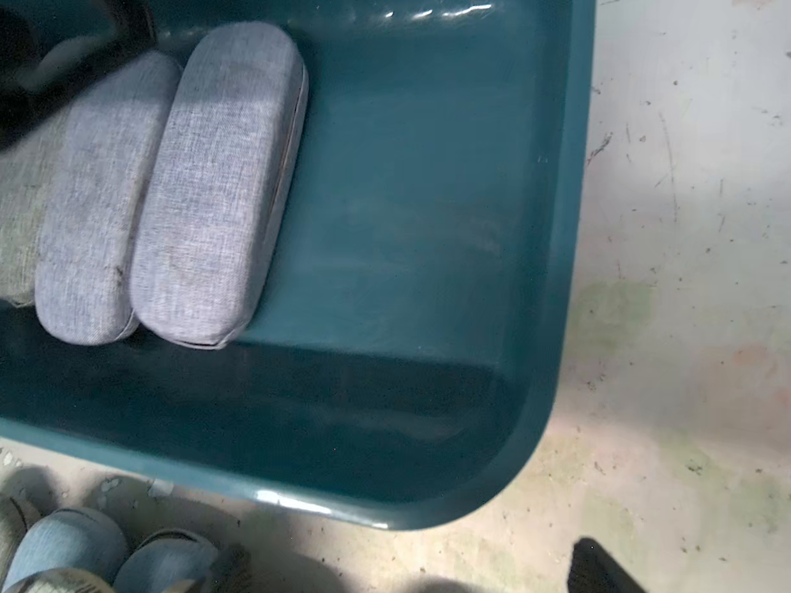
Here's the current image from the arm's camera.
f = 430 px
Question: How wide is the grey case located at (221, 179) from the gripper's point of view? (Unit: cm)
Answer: 6.7 cm wide.

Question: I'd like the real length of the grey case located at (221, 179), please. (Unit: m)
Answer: My estimate is 0.157 m.

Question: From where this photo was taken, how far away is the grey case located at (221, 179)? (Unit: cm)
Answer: 21.0 cm, roughly.

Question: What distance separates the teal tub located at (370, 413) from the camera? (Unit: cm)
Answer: Looks like 20.7 cm.

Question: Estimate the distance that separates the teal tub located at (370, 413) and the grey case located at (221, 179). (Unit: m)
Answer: Estimated: 0.128 m.

